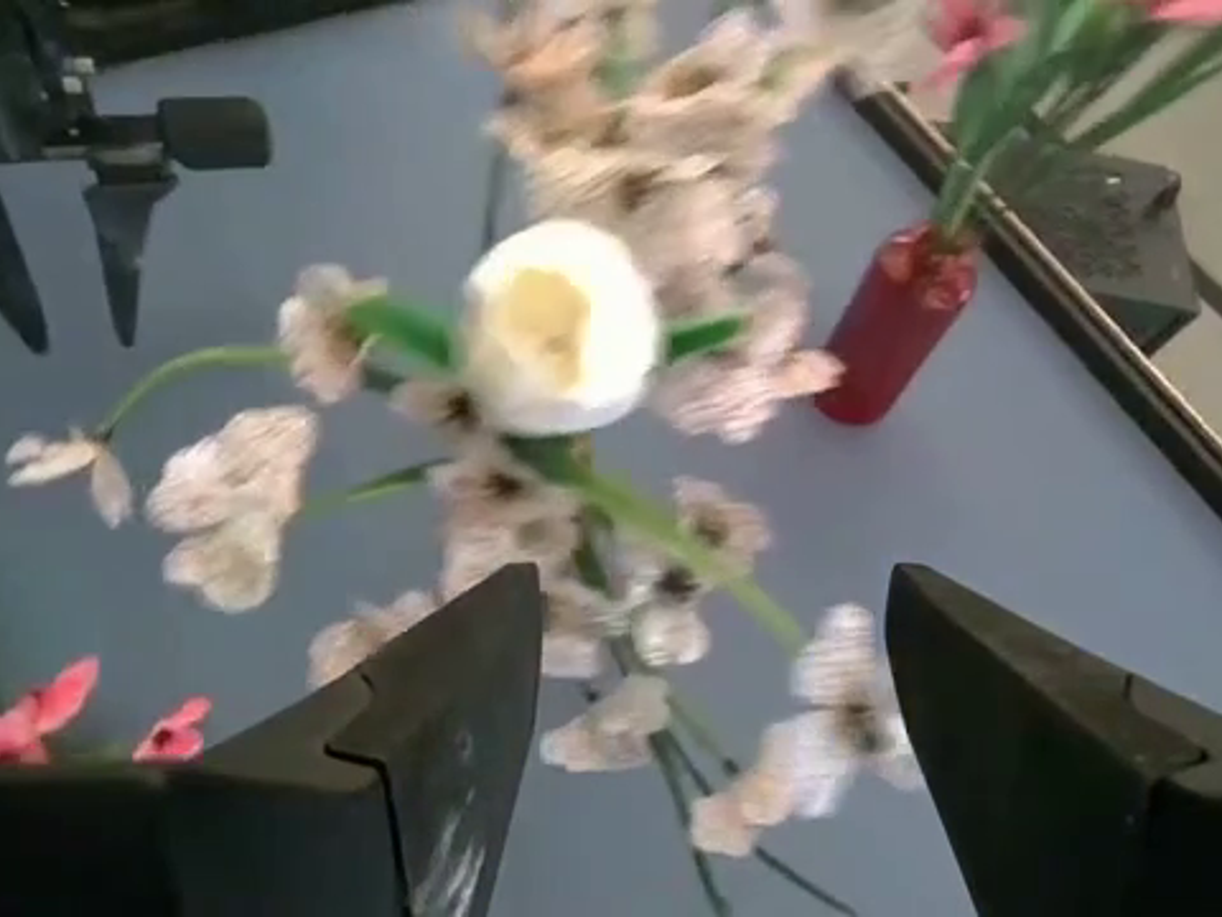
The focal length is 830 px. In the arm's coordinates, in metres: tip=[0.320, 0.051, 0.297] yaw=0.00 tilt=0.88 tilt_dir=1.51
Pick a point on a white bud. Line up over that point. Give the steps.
White bud: at (556, 322)
Spot straight below the gripper: (613, 842)
Error right in the image ≈ -0.024 m
Error up in the image ≈ 0.043 m
Image right, in the arm's axes = (cos(yaw), sin(yaw)) = (cos(0.00), sin(0.00)) = (1.000, 0.000)
Image up, in the arm's axes = (-sin(yaw), cos(yaw)) = (0.000, 1.000)
Move = error right · image right + error up · image up = -0.024 · (1.000, 0.000) + 0.043 · (0.000, 1.000) = (-0.024, 0.043) m
Goal = tip + move = (0.320, 0.051) + (-0.024, 0.043) = (0.296, 0.094) m
Distance to move = √((-0.024)² + 0.043²) = 0.049 m
Already lined up (within 0.02 m)? 0.049 ≥ 0.02, so no
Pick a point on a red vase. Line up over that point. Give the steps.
Red vase: at (894, 322)
Spot straight below the gripper: (613, 842)
Error right in the image ≈ 0.131 m
Error up in the image ≈ 0.230 m
Image right, in the arm's axes = (cos(yaw), sin(yaw)) = (cos(0.00), sin(0.00)) = (1.000, 0.000)
Image up, in the arm's axes = (-sin(yaw), cos(yaw)) = (0.000, 1.000)
Move = error right · image right + error up · image up = 0.131 · (1.000, 0.000) + 0.230 · (0.000, 1.000) = (0.131, 0.230) m
Goal = tip + move = (0.320, 0.051) + (0.131, 0.230) = (0.451, 0.281) m
Distance to move = √(0.131² + 0.230²) = 0.265 m
Already lined up (within 0.02 m)? 0.265 ≥ 0.02, so no
